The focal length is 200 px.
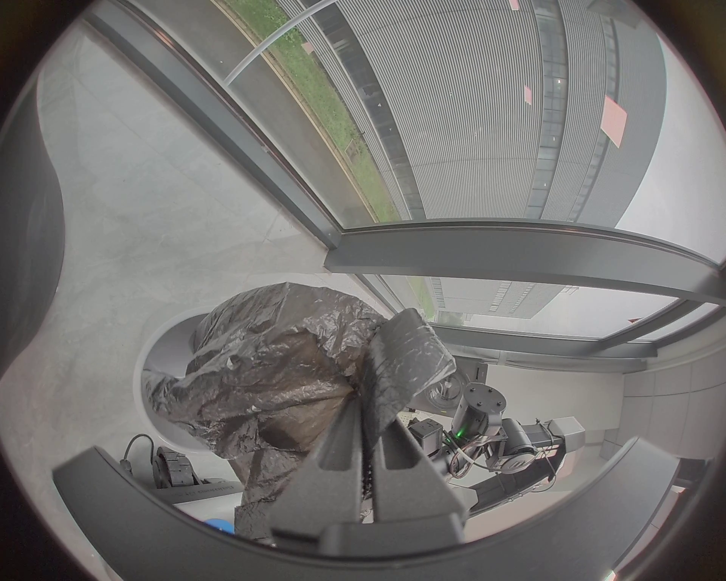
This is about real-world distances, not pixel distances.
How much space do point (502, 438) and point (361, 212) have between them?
691 mm

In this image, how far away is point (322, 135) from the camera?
1.323ft

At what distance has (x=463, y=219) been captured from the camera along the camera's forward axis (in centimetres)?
54.7

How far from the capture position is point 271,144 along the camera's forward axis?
420 mm

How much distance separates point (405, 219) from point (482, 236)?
252 millimetres

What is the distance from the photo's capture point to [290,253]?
593 mm

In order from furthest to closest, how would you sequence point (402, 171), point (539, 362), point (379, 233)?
point (539, 362) → point (379, 233) → point (402, 171)

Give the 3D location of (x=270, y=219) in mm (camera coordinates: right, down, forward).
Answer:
(-268, -207, 513)

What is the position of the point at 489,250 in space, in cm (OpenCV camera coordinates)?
(35.3, -11.5, 49.1)

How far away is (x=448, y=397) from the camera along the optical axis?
1860 mm

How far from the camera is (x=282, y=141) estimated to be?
0.42 m

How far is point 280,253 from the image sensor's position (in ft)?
1.82

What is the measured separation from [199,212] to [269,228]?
19.7 cm

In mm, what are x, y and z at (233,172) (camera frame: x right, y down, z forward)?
(-330, -300, 393)

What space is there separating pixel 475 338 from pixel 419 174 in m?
1.79

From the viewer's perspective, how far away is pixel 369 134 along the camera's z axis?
1.253ft

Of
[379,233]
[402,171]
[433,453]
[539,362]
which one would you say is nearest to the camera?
[433,453]

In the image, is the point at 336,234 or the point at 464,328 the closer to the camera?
the point at 336,234

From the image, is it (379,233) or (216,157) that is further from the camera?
(379,233)

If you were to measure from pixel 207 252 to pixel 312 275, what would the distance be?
0.37 metres

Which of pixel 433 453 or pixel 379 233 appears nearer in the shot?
pixel 433 453

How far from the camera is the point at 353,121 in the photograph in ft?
1.16

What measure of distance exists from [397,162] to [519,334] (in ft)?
6.29
